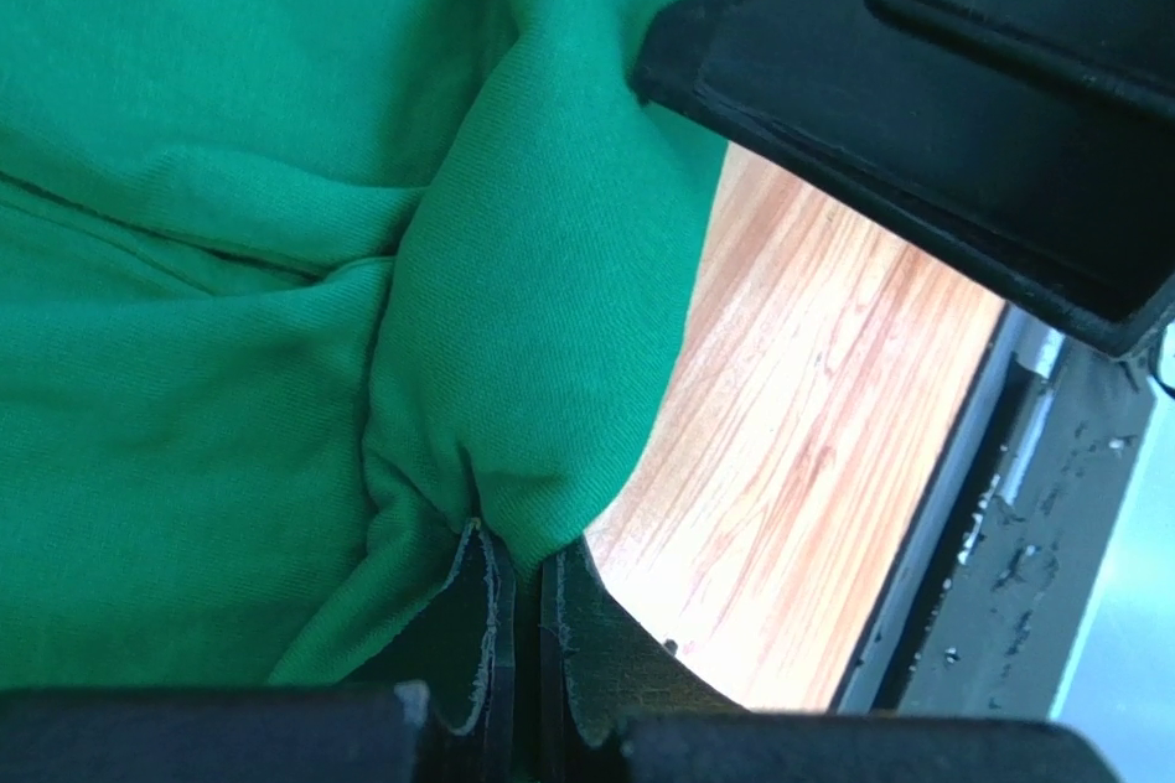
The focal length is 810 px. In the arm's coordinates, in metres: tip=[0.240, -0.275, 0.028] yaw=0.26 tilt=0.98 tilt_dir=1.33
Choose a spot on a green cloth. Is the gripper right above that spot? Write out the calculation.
Green cloth: pixel (211, 275)
Spot straight below the gripper: (462, 526)
Error right in the image ≈ -0.050 m
Error up in the image ≈ 0.048 m
Image right, in the arm's axes = (cos(yaw), sin(yaw)) = (cos(0.26), sin(0.26)) = (0.966, 0.257)
Image up, in the arm's axes = (-sin(yaw), cos(yaw)) = (-0.257, 0.966)
Move = error right · image right + error up · image up = -0.050 · (0.966, 0.257) + 0.048 · (-0.257, 0.966) = (-0.061, 0.034) m
New position = tip + move = (0.240, -0.275) + (-0.061, 0.034) = (0.179, -0.241) m
Length of the move = √((-0.061)² + 0.034²) = 0.070 m
Lined up (within 0.02 m)? 0.070 ≥ 0.02, so no
